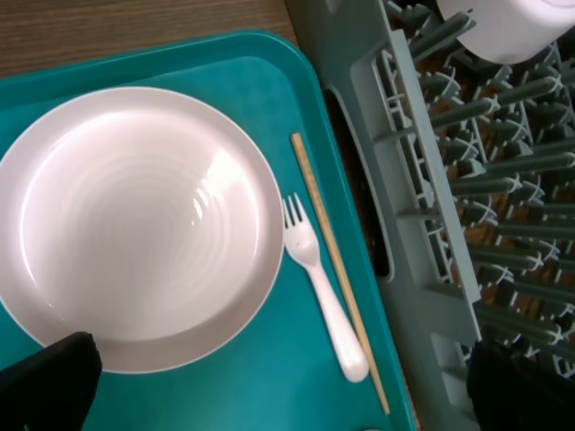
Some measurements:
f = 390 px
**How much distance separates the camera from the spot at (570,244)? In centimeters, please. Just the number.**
34.9

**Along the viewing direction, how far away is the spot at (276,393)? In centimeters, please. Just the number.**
29.6

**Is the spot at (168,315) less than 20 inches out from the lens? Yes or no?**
Yes.

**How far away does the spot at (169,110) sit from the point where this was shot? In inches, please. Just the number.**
10.3

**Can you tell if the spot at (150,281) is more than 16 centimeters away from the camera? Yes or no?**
Yes.

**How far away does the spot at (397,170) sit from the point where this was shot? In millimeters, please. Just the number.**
254

